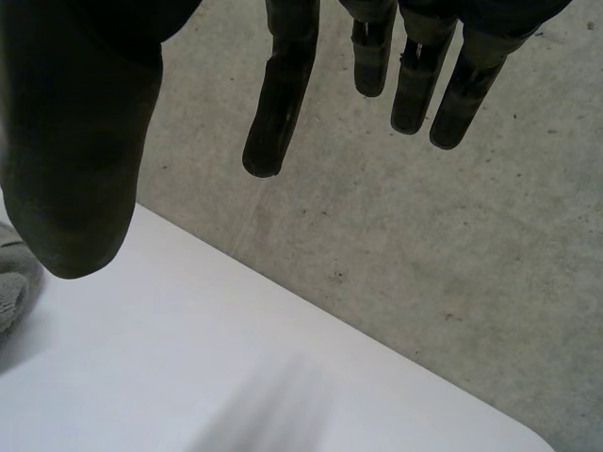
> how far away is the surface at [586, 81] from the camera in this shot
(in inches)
21.2 in
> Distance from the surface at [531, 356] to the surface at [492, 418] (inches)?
4.8 in
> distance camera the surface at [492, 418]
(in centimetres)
60.4 cm
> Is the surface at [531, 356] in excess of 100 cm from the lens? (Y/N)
N
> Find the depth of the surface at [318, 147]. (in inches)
26.5 in
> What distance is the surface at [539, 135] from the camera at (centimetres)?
56.7 cm
